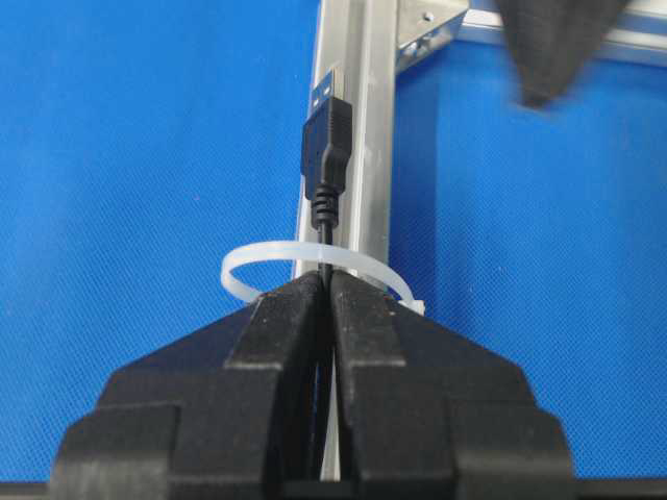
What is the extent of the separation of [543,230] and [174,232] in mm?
139

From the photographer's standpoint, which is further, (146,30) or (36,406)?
(146,30)

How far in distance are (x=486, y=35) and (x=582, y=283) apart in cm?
11.3

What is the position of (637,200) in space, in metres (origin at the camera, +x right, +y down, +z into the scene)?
(0.123, -0.024, 0.270)

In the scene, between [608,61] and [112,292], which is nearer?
[112,292]

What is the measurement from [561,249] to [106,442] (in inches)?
8.36

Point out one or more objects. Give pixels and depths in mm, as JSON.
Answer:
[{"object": "silver frame bar", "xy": [370, 125], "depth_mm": 237}]

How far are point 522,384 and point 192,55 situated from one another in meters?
0.230

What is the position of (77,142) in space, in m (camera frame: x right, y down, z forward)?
(-0.095, -0.045, 0.256)

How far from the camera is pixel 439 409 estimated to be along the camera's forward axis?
8.4cm

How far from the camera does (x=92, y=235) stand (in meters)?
0.241

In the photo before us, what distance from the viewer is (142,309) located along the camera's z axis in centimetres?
23.1

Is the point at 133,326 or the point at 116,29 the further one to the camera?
the point at 116,29

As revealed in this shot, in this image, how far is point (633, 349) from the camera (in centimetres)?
24.3

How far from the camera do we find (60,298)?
9.05 inches

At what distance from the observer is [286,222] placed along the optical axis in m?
0.251

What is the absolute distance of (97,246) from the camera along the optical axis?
0.786ft

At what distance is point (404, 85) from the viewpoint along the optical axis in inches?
11.10
